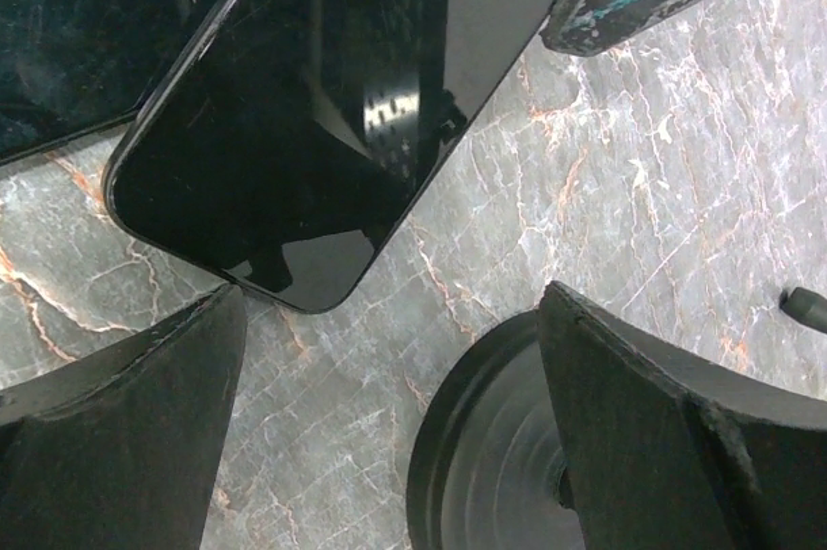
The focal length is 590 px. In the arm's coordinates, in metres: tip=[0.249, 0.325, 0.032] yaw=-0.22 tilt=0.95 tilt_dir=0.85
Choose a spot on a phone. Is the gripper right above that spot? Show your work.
Phone: at (312, 109)
Spot straight below the gripper: (361, 284)
Error right in the image ≈ -0.018 m
Error up in the image ≈ 0.045 m
Image right, in the arm's axes = (cos(yaw), sin(yaw)) = (cos(-0.22), sin(-0.22)) = (0.976, -0.218)
Image up, in the arm's axes = (-sin(yaw), cos(yaw)) = (0.218, 0.976)
Move = error right · image right + error up · image up = -0.018 · (0.976, -0.218) + 0.045 · (0.218, 0.976) = (-0.008, 0.048) m
New position = tip + move = (0.249, 0.325) + (-0.008, 0.048) = (0.241, 0.373) m
Length of the move = √((-0.008)² + 0.048²) = 0.049 m
Lined up (within 0.02 m)? 0.049 ≥ 0.02, so no
